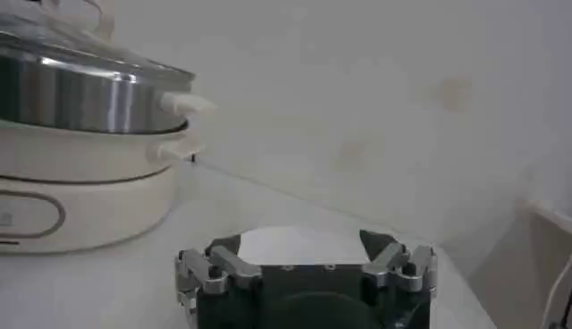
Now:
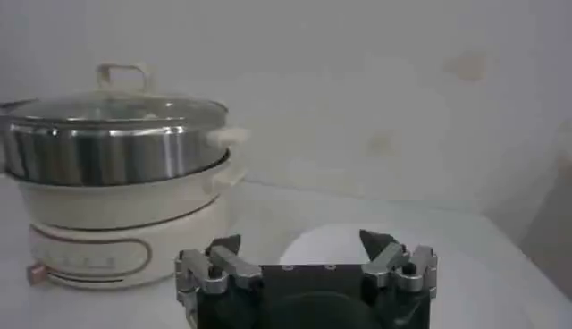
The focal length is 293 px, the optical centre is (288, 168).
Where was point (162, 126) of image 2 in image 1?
[111, 69]
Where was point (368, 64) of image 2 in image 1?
[356, 74]
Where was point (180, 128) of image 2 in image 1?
[133, 77]
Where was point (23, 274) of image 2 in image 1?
out of view
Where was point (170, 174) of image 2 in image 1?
[111, 128]
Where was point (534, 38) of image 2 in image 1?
[514, 85]
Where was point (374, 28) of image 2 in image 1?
[369, 38]
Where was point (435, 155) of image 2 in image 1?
[404, 179]
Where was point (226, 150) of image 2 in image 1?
[184, 120]
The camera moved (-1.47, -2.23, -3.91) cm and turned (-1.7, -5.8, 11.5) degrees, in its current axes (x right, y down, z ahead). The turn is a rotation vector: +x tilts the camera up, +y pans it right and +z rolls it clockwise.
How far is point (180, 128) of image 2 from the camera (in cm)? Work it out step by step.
In image 1: (133, 77)
Lens distortion: small
Corrected for the turn = (133, 77) rotated by (1.7, 5.8, -11.5) degrees = (153, 101)
Shift in x = 153 - 180 = -27 px
Pixels from centre = 153 - 288 = -135 px
Depth = (focal length * move right - pixels from centre * move ahead) / shift = (293 * (-1.47) - (-135) * (-3.91)) / (-27) = (-430.71 - 527.85) / (-27) = -958.56 / (-27) = 35.5 cm
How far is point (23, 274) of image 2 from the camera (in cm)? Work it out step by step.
In image 1: out of view, so can't triangulate
Depth ~ 39.6 cm
